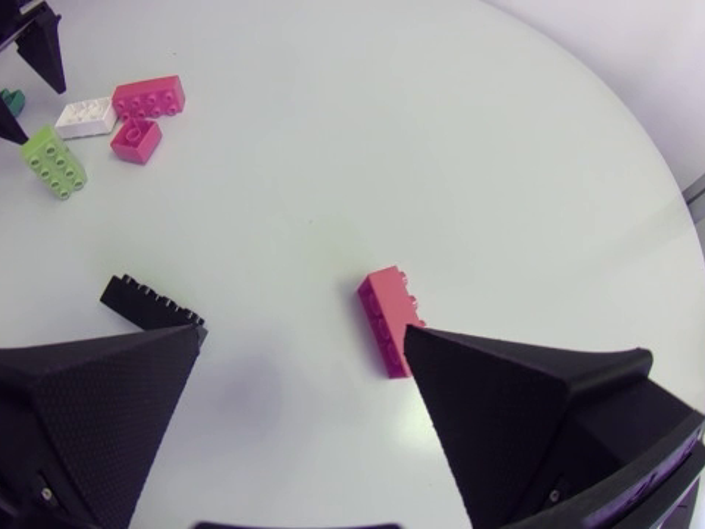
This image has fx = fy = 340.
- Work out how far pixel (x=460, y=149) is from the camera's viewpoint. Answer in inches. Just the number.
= 11.1
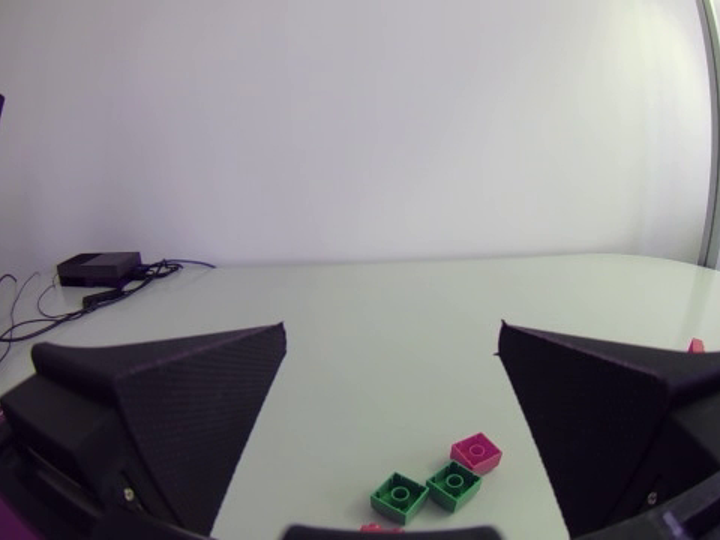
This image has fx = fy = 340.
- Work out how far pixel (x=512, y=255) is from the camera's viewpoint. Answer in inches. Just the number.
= 33.2
